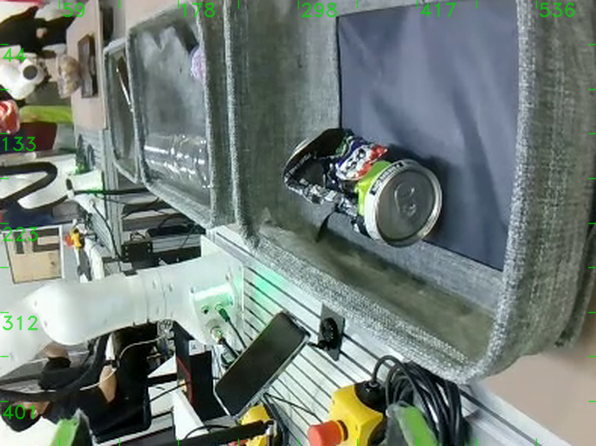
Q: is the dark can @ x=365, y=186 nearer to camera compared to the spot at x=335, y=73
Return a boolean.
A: true
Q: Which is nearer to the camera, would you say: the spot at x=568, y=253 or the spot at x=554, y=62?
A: Should be the spot at x=554, y=62.
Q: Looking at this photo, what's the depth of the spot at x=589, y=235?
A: It's roughly 24.6cm from the lens.
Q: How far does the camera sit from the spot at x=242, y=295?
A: About 106.6cm from the camera.
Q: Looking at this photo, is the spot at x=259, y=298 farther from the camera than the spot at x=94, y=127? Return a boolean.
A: false
